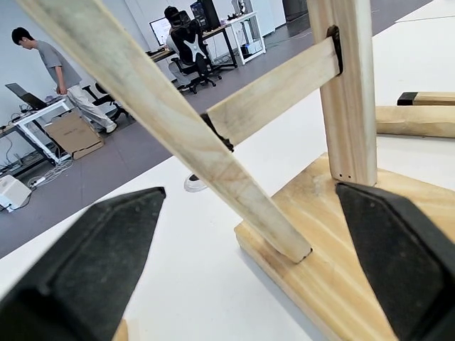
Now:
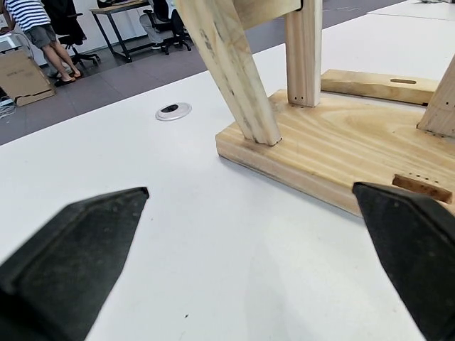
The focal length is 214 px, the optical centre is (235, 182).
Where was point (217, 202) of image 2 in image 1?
[260, 317]
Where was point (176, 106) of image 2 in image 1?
hidden
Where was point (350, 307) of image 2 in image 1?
out of view
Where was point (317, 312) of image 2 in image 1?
out of view
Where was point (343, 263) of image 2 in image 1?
out of view
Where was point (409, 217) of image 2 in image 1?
on the gripper
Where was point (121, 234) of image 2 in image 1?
on the gripper
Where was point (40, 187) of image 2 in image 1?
hidden
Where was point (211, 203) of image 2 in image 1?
[252, 318]
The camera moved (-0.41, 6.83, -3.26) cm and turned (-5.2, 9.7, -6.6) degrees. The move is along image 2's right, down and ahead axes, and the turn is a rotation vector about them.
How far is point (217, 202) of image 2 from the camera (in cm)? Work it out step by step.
Same point in image 1: (260, 317)
Lens distortion: small
Corrected for the turn = (260, 317) rotated by (5.2, -9.7, 6.6) degrees = (210, 291)
Parallax in y = 291 − 202 = 89 px
Pixels from centre = 291 − 182 = 109 px
Depth = (focal length × move down − pixels from centre × move ahead) / parallax = (214 × 6.83 − 109 × (-3.26)) / 89 = (1461.62 − (-355.34)) / 89 = 1816.96 / 89 = 20.4 cm
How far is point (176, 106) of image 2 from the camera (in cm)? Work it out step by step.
Same point in image 1: hidden, so can't triangulate
Depth ≈ 36.0 cm
